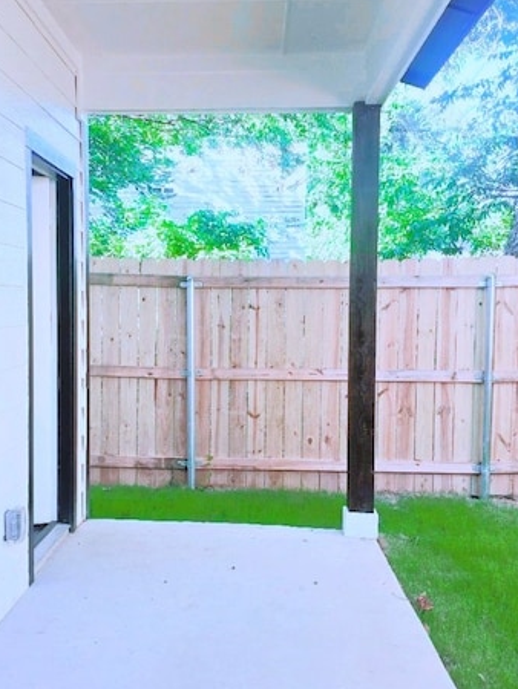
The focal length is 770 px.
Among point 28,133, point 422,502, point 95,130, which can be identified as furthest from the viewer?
point 95,130

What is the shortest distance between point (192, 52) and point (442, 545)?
319 centimetres

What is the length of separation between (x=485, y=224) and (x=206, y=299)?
292 inches

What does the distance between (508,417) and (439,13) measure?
361cm

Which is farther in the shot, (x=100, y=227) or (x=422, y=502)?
(x=100, y=227)

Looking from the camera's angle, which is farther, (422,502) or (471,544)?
(422,502)

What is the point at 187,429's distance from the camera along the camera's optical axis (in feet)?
19.1

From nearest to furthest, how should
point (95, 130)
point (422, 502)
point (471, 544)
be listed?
point (471, 544), point (422, 502), point (95, 130)

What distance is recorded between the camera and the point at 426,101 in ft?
41.8

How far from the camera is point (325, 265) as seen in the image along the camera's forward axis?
5950 mm

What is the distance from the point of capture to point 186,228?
10771 mm

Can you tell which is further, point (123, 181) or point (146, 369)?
point (123, 181)

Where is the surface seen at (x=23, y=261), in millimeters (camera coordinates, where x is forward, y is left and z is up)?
(3482, 1084, 383)

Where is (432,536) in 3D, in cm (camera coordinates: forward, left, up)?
(469, -105, -117)

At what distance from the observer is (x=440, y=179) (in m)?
12.2

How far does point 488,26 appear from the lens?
486 inches

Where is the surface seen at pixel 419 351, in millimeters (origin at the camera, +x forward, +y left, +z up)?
(5763, -1179, -55)

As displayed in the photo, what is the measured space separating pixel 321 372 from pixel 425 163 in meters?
7.64

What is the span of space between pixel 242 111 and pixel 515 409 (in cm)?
298

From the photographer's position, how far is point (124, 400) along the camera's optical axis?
5859 millimetres

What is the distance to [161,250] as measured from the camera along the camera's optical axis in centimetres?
1114

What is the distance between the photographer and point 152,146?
442 inches

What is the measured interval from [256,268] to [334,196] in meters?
6.97
